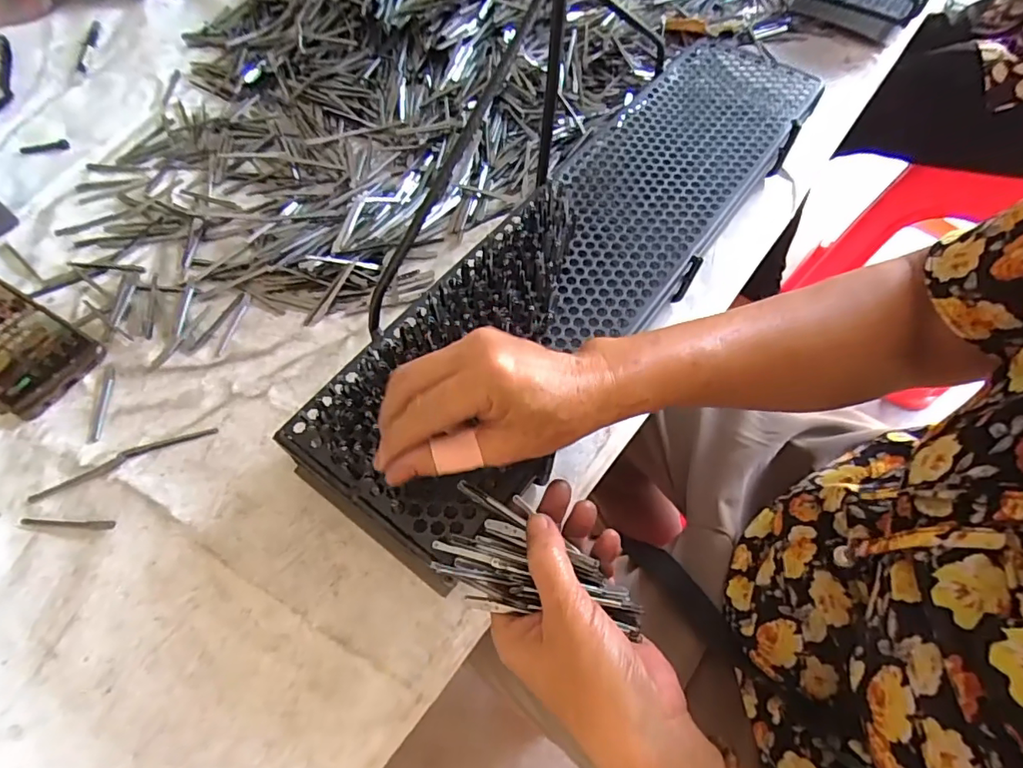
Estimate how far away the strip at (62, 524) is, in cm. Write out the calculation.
Opposite edges: (19, 522), (115, 525)
Physical size ≈ 6.6 cm
Size in pixels = √((115 - 19)² + (525 - 522)²) = 96 px
Focal length ≈ 520 px
Distance = focal length × physical size / size in pixels = 520 × 6.6 / 96 = 35.8 cm
